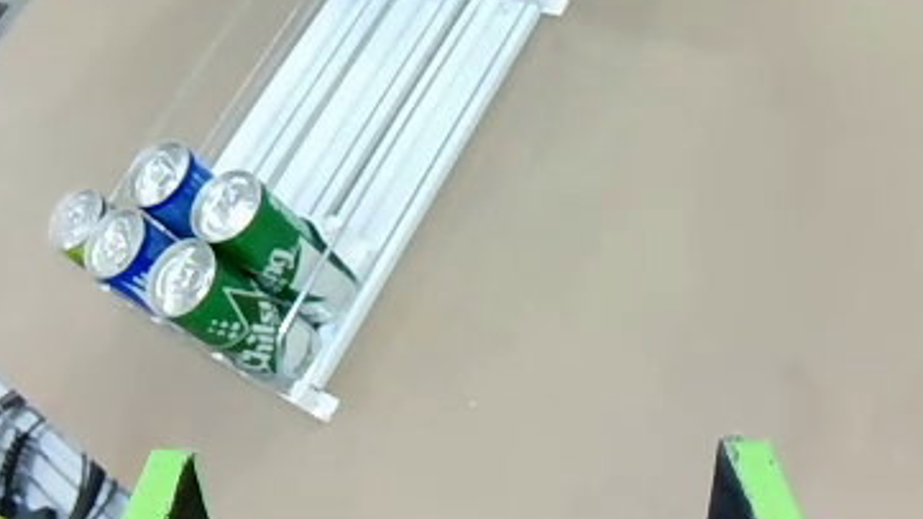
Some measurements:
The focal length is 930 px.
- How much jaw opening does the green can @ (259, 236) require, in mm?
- 47 millimeters
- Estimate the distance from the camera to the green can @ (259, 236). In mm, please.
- 559 millimeters
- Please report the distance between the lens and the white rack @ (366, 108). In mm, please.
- 753 millimeters
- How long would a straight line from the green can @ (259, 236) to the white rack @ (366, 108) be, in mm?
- 218 millimeters
